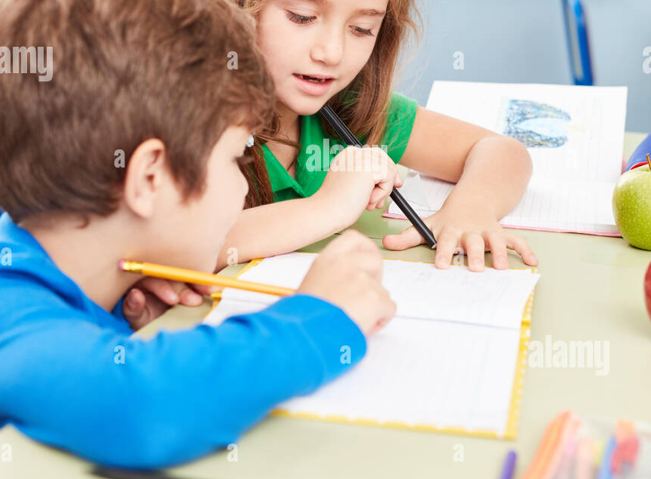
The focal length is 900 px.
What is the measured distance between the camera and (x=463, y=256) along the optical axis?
3.09ft

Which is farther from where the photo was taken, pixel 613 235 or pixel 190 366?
pixel 613 235

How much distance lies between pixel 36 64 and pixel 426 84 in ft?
7.46

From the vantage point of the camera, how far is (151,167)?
2.28 ft

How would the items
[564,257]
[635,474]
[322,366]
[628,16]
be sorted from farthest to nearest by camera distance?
1. [628,16]
2. [564,257]
3. [322,366]
4. [635,474]

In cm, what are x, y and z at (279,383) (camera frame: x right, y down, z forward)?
(-3, 10, 61)

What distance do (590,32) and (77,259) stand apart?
219cm

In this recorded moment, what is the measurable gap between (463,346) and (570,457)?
0.17 meters

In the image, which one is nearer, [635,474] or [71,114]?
[635,474]

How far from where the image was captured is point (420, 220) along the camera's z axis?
0.98 m

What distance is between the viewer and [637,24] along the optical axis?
2.55m

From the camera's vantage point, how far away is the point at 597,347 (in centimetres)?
73

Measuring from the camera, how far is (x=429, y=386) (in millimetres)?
651

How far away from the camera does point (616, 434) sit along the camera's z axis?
569mm

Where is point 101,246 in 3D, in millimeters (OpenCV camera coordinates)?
(-184, 5, 747)

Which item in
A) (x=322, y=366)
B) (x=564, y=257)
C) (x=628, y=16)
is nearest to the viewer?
(x=322, y=366)

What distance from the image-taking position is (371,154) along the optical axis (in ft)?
3.28

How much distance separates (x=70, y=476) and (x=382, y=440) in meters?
0.20

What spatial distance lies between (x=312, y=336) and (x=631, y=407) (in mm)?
228

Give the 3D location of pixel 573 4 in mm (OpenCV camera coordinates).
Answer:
(620, -587, 2221)

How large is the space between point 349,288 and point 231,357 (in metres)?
0.14

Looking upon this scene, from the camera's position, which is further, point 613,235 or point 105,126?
point 613,235

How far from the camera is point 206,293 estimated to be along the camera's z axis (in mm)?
831
